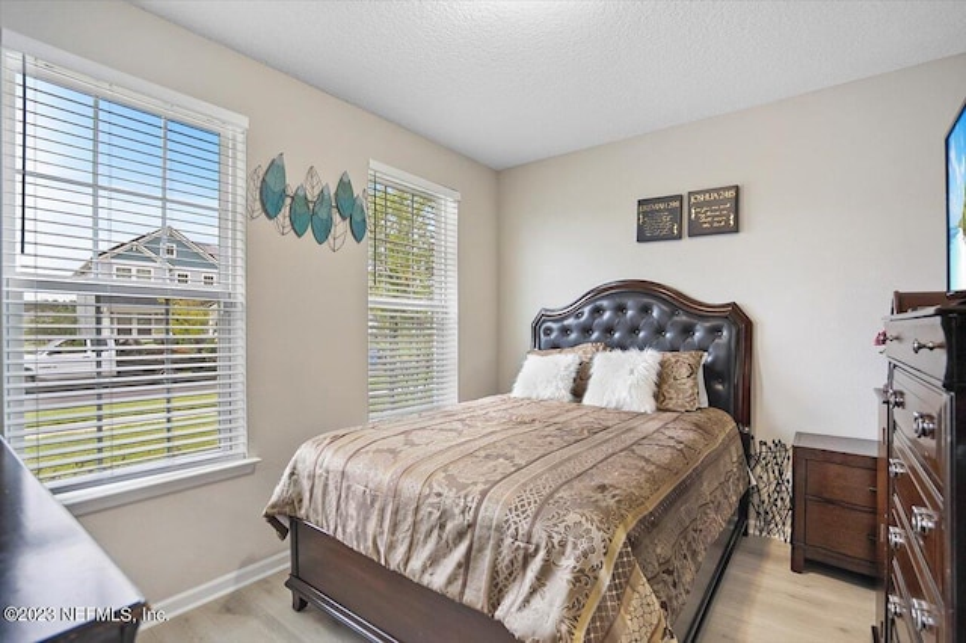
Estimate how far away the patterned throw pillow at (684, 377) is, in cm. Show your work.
Endpoints: (680, 351), (681, 412)
Actual size ≈ 36.6 cm
Size in the image = √((681 − 680)² + (412 − 351)²) = 61 px
Focal length ≈ 450 px
Depth = focal length × actual size ÷ size in the image = 450 × 36.6 ÷ 61 = 270.0 cm
